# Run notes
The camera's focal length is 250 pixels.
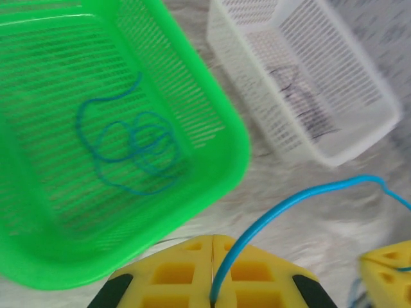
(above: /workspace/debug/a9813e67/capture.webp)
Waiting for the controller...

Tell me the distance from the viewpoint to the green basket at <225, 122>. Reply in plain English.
The camera is 30.8 centimetres from the green basket at <225, 122>.
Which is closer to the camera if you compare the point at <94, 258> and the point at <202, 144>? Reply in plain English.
the point at <94, 258>
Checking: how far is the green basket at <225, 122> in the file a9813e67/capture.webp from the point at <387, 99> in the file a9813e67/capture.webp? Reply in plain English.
I get 34.4 centimetres.
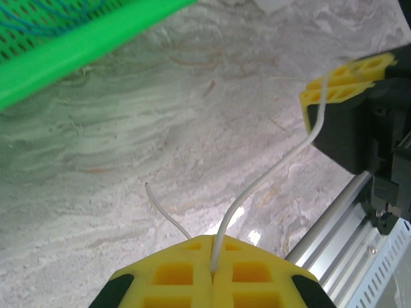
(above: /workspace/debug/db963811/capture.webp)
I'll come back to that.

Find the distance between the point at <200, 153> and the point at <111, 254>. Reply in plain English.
Looks like 11.6 centimetres.
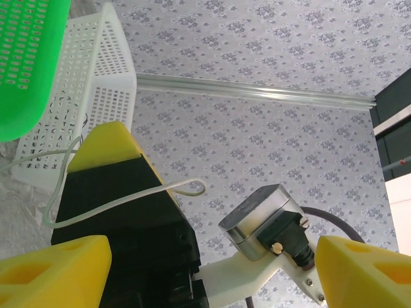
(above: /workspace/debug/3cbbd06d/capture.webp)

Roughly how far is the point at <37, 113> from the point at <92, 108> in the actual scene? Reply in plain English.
Somewhere around 35.4 centimetres.
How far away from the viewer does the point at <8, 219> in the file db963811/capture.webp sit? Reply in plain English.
The depth is 17.1 centimetres.
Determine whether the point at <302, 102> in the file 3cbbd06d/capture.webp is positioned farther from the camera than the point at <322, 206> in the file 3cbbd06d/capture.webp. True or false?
True
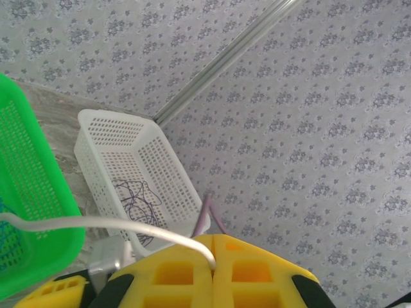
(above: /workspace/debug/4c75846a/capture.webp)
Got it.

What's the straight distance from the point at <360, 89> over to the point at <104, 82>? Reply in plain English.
It comes to 71.7 centimetres.
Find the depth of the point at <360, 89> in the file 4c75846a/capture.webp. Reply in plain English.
Roughly 67.2 centimetres.
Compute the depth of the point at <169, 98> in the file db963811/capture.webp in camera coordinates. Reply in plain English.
Depth: 24.0 centimetres.
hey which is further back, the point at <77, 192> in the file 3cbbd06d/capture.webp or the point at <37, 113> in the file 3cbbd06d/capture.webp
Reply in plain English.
The point at <37, 113> in the file 3cbbd06d/capture.webp is further.
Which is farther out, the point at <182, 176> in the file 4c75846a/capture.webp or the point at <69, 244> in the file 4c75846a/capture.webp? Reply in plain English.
The point at <182, 176> in the file 4c75846a/capture.webp is the farther one.
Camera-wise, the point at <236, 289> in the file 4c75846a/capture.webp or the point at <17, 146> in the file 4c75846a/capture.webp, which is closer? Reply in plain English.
The point at <236, 289> in the file 4c75846a/capture.webp is the nearer one.
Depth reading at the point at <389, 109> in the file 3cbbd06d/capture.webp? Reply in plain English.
Estimated at 280.8 centimetres.
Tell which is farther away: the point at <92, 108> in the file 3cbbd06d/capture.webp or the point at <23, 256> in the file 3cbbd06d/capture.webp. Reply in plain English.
Looks like the point at <92, 108> in the file 3cbbd06d/capture.webp.
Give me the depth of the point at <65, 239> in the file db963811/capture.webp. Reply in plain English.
18.4 centimetres from the camera.
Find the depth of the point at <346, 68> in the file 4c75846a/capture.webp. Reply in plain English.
Estimated at 69.2 centimetres.
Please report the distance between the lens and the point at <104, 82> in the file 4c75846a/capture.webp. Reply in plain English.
Somewhere near 73.5 centimetres.
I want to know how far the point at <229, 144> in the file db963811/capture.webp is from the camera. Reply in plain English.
Estimated at 26.1 centimetres.
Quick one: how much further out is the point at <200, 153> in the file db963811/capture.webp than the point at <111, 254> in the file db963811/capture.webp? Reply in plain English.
4.9 centimetres behind.
